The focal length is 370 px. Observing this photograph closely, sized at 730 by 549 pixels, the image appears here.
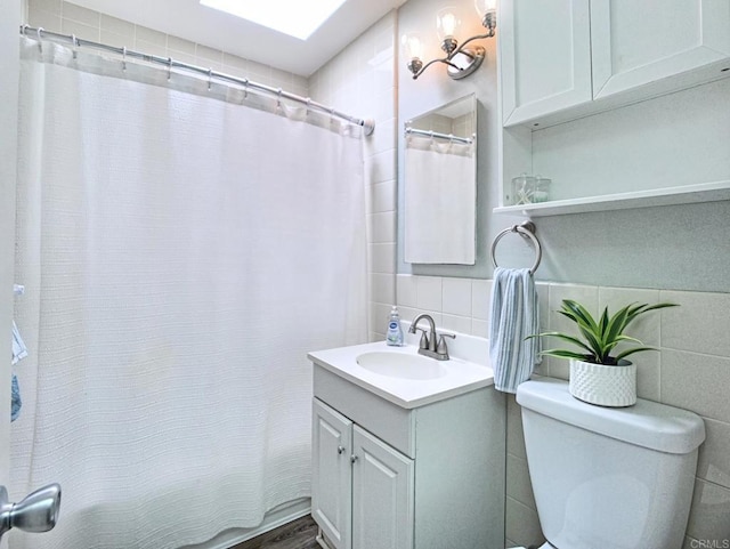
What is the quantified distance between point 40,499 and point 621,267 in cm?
133

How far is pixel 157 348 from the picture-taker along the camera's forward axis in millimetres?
1452

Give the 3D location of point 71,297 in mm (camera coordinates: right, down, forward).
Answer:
(-1030, 80, 1284)

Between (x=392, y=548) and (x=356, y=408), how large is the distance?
16.5 inches

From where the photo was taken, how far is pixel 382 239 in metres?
2.01

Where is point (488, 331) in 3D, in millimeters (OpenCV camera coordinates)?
(459, 211, 1358)

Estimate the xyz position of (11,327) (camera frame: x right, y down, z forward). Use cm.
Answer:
(-52, 8, 54)

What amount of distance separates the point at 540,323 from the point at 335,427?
83cm

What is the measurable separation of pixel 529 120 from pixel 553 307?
0.60m

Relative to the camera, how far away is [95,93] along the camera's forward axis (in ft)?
4.33

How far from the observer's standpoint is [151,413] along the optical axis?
143cm

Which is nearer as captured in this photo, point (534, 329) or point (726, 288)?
point (726, 288)

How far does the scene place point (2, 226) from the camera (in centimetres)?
49

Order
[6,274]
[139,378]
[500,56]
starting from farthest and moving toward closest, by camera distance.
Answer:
[139,378], [500,56], [6,274]

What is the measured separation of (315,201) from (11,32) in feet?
4.46

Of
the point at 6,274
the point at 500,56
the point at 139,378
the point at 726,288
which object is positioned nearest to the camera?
the point at 6,274

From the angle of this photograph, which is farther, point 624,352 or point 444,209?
point 444,209

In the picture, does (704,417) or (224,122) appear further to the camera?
(224,122)

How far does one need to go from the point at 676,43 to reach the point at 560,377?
0.93 meters

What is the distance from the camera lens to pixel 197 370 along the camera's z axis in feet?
5.03

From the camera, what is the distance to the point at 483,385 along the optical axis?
1.24 meters

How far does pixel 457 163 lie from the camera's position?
61.2 inches

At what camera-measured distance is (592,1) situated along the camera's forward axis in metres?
0.97
